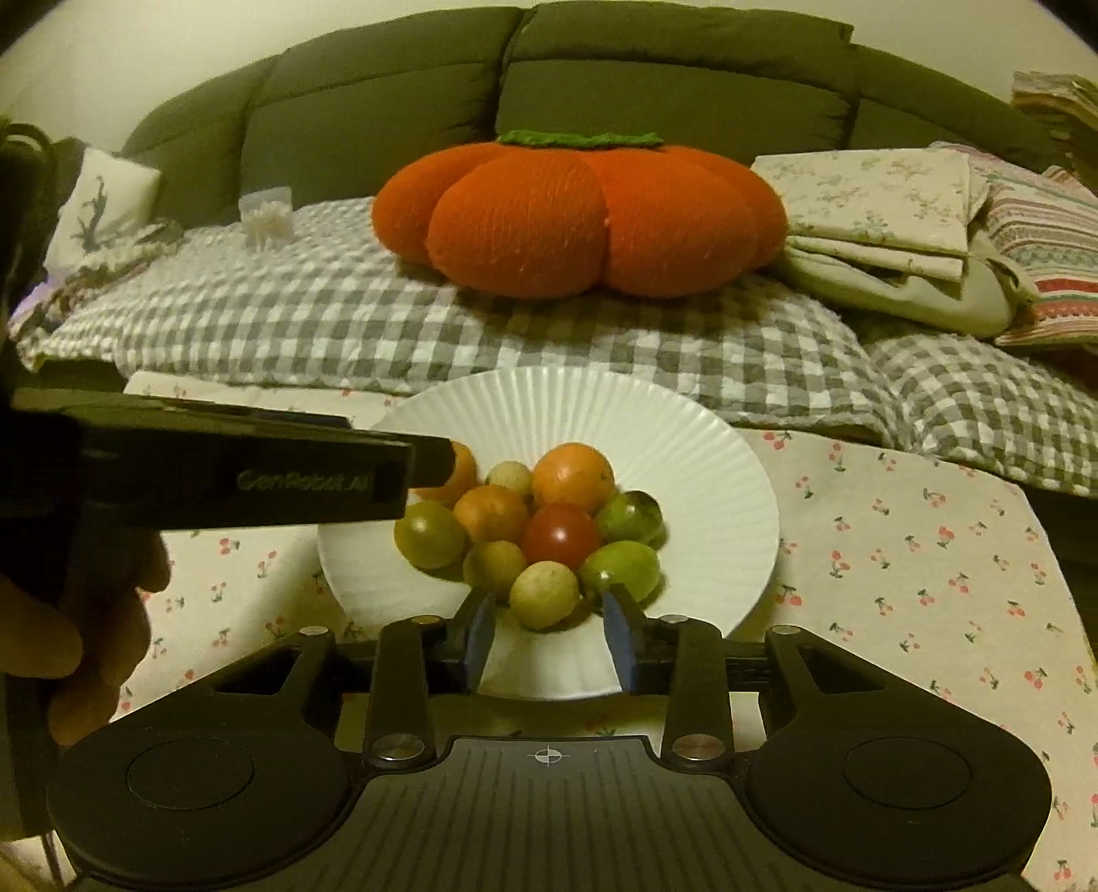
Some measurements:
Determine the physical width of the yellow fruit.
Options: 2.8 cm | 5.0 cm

2.8 cm

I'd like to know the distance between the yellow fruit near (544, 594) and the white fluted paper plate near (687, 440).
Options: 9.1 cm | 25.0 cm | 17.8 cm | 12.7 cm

12.7 cm

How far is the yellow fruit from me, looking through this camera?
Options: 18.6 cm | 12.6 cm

18.6 cm

